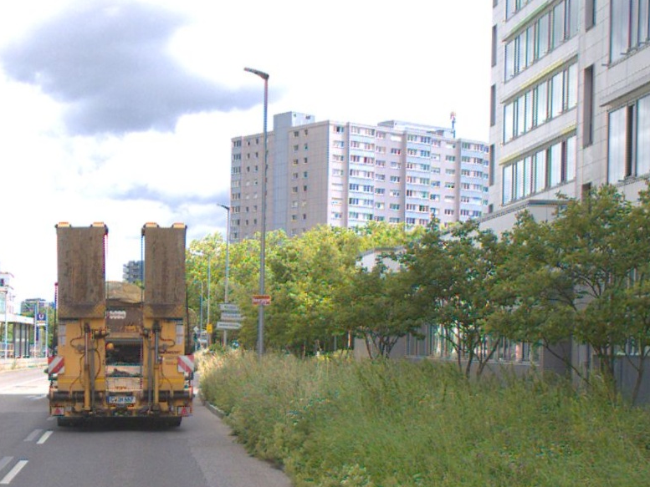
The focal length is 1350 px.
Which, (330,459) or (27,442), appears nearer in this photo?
(330,459)

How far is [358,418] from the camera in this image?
47.5 ft

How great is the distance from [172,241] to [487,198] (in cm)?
5820

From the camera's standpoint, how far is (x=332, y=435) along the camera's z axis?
45.7 feet

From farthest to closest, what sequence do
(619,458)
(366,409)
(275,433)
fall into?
(275,433)
(366,409)
(619,458)

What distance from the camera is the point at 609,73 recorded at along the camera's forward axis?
39183 millimetres

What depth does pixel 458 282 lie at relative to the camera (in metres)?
27.9

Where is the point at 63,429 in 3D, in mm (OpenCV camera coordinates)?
(-4779, 3254, 24328)

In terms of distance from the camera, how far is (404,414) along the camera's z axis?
15.9 metres

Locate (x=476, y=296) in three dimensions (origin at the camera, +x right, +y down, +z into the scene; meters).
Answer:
(3.02, 1.03, 27.59)

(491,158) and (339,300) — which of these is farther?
(491,158)

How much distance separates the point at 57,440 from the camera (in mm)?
21181

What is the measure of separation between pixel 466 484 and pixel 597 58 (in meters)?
31.5

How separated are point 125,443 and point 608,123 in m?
22.3

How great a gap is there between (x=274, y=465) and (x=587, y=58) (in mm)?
26807

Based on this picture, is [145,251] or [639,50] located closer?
[145,251]

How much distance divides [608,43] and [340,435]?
2797 centimetres

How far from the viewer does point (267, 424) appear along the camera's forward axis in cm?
1822

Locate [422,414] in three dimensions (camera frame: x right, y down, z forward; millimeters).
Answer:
(1121, 1876, 15594)

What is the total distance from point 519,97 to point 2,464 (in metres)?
60.5

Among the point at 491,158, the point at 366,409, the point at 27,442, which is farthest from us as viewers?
the point at 491,158

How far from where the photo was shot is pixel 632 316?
21146 millimetres

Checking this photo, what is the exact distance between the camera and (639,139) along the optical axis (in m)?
37.2
